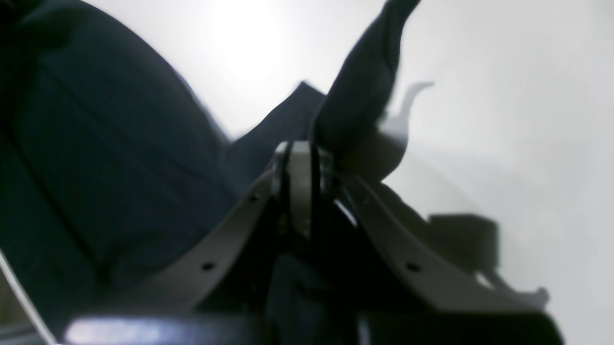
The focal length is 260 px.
Where along the depth axis is the spot at (211, 258), counting from the camera? Report lengths in centimeters. Number only. Answer: 5.9
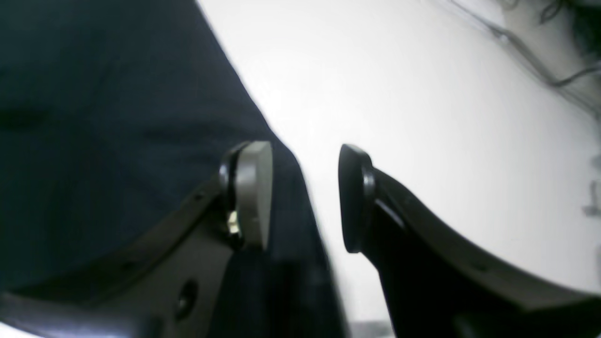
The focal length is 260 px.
Where along the depth axis is the T-shirt seen at (94, 141), counting from the camera? Report lengths in centimeters. Number only. Answer: 19.1
